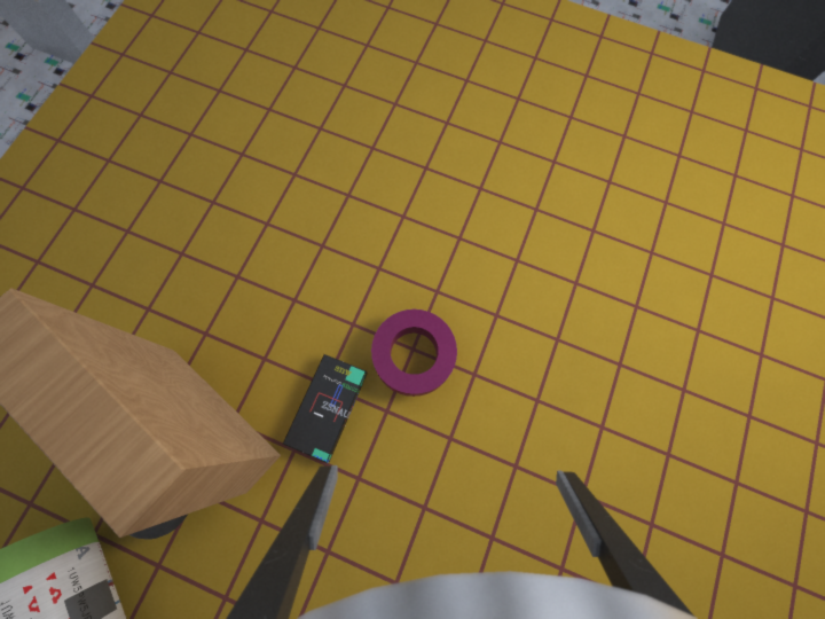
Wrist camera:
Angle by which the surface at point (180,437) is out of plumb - 0°
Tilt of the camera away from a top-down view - 16°
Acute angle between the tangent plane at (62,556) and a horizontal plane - 66°
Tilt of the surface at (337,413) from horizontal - 0°
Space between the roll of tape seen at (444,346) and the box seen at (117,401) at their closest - 8 cm
